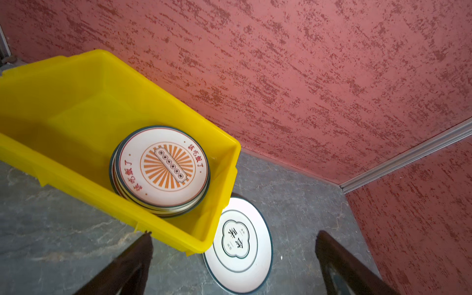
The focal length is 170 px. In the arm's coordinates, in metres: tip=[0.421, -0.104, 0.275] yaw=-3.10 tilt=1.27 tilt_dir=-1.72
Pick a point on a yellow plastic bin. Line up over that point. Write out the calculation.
Yellow plastic bin: pixel (77, 101)
Going straight down, the gripper lands at: (146, 288)
Gap right in the image ≈ -0.234 m
Gap up in the image ≈ 0.284 m
Image right, in the arm's axes = (cos(yaw), sin(yaw)) = (cos(-3.10), sin(-3.10)) = (-0.999, -0.042)
Image up, in the arm's axes = (-sin(yaw), cos(yaw)) = (0.042, -0.999)
Move = gap right × image right + gap up × image up = -0.234 × (-0.999, -0.042) + 0.284 × (0.042, -0.999) = (0.246, -0.274) m
Goal = tip + move = (0.421, -0.104) + (0.246, -0.274) = (0.667, -0.378) m
Distance to move = √(0.246² + (-0.274)²) = 0.368 m
Lined up before moving (within 0.02 m)? 0.368 ≥ 0.02, so no
